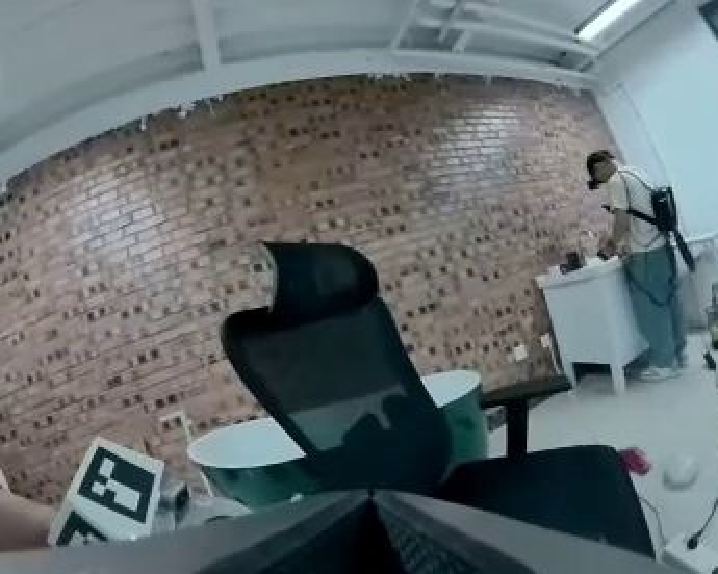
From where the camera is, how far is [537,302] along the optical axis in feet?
6.39

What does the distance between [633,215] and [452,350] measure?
1339 mm

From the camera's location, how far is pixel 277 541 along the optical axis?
62 mm

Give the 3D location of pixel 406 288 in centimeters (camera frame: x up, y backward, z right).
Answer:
(-0.2, -174.6, 26.7)

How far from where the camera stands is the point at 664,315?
1.40 m

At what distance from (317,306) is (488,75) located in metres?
2.61

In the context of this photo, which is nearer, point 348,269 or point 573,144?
point 348,269

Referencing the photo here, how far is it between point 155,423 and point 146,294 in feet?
2.14

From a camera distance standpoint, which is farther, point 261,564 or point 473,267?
point 473,267

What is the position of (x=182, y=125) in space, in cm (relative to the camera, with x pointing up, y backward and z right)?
(94.3, -161.8, -99.9)

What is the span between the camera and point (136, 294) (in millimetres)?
1425

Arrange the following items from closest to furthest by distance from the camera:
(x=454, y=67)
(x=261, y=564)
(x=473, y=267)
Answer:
(x=261, y=564)
(x=473, y=267)
(x=454, y=67)

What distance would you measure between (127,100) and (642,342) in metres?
3.48

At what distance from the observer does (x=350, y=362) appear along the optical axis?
2.146ft

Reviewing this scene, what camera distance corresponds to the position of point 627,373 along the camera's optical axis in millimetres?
1646

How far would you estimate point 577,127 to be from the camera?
2398 mm

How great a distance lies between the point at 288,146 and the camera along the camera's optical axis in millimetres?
1734

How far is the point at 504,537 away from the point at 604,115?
394.3 cm

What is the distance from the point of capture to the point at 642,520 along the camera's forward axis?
350 mm

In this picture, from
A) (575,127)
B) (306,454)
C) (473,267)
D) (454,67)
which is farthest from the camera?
(575,127)

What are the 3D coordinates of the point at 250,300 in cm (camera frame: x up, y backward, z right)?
(-5.9, -155.1, -54.7)

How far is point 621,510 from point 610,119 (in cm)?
361.3

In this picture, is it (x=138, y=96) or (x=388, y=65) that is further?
(x=388, y=65)
